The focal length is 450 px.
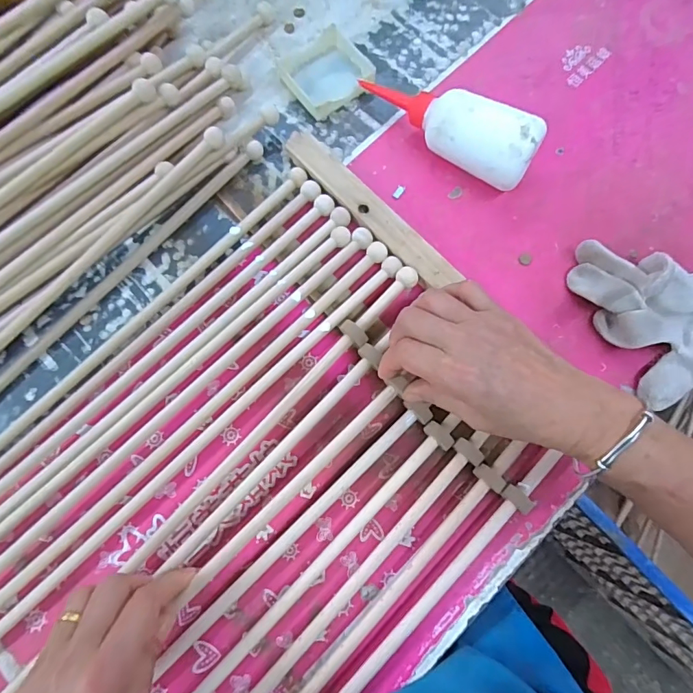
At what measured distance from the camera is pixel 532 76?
0.450 metres

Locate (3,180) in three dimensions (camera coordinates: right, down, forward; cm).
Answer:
(-29.1, -14.1, 38.0)

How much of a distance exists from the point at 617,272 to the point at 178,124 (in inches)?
16.33

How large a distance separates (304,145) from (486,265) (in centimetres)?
20.2

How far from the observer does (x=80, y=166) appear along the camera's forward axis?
398mm

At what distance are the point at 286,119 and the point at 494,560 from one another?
1.461 feet

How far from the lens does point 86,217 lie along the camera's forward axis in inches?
15.90

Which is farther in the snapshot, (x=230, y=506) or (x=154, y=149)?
(x=154, y=149)

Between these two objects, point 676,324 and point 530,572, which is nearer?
point 676,324

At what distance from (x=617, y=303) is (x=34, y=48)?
1.807 ft

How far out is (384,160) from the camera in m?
0.438

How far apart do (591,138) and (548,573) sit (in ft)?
2.816

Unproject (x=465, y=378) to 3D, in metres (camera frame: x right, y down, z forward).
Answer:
(0.078, 0.021, 0.292)

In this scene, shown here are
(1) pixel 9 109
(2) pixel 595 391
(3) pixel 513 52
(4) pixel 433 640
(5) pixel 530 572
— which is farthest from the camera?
(5) pixel 530 572

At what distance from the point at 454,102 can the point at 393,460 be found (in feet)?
1.019

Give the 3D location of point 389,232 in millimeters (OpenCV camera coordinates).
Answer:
(38, -102, 401)

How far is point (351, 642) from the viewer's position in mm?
332

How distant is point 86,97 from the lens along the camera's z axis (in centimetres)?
40.6

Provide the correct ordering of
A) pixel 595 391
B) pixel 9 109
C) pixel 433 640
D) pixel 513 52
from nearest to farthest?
pixel 595 391, pixel 433 640, pixel 9 109, pixel 513 52

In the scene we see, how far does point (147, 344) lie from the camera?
1.290 feet

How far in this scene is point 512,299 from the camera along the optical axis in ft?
1.329

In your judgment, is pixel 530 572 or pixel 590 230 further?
pixel 530 572

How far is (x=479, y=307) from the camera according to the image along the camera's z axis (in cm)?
32.0
